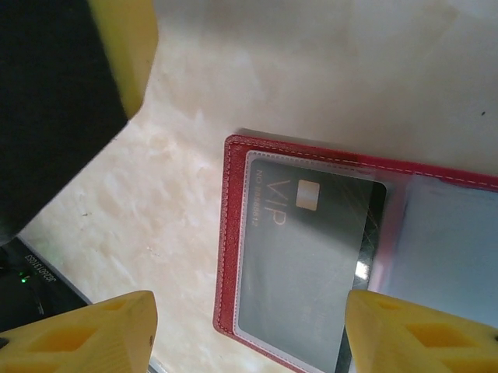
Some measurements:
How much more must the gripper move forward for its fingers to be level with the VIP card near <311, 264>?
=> 1.5 inches
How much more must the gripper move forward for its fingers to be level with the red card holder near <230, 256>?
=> 2.2 inches
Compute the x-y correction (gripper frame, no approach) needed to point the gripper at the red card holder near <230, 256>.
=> 0.4 inches to the left, 1.0 inches down
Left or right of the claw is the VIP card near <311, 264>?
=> right
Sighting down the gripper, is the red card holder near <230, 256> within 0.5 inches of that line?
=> no
